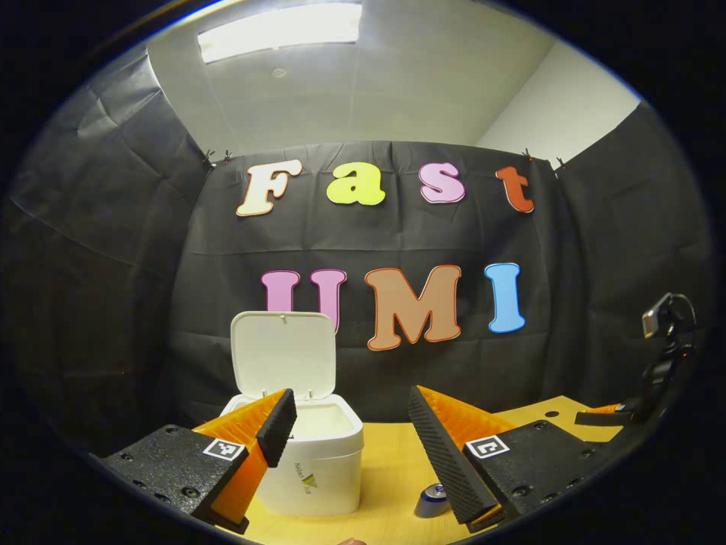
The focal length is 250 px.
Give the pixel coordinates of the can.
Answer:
(432, 501)

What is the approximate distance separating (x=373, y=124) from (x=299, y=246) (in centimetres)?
201.6

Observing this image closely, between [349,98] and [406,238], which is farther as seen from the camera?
[349,98]

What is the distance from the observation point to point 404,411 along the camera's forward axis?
67.7 cm

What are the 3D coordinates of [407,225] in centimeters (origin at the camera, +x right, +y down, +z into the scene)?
(16.3, -19.4, 83.9)

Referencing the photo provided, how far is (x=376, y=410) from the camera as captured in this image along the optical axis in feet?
2.257

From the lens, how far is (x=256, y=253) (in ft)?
2.675

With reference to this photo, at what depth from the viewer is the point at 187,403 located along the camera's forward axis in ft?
2.021

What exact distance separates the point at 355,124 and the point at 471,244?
2.025 m

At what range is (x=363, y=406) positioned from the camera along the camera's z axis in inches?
27.37

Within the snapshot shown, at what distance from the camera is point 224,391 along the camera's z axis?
2.219 ft

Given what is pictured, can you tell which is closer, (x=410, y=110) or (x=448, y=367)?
(x=448, y=367)

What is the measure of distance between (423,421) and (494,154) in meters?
1.246

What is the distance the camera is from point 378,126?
2016 millimetres

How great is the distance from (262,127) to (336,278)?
2.116 m

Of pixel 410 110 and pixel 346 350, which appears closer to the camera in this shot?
pixel 346 350

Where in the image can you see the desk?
(392, 485)

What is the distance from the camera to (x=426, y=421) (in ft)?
0.329

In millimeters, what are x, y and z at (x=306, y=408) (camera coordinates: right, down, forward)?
(-100, 281, 362)
